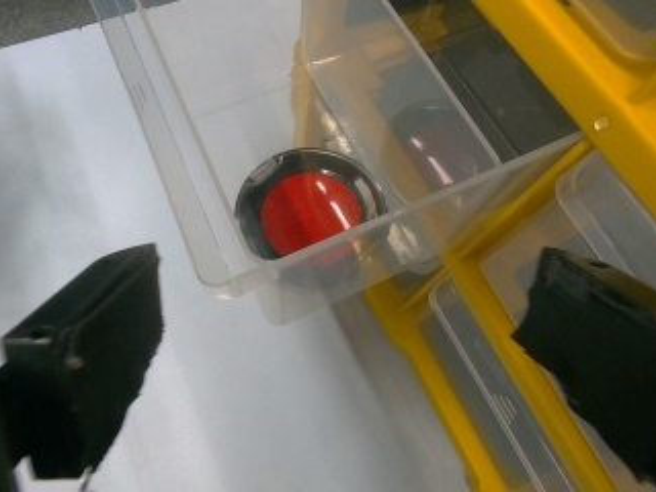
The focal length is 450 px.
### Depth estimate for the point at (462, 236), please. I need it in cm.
17.1 cm, roughly.

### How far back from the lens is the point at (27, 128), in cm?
The camera is 32.1 cm from the point at (27, 128).

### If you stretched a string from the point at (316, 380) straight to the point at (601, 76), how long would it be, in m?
Looks like 0.223 m.

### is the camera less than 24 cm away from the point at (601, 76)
Yep.

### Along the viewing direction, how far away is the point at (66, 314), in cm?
That's 6.4 cm.

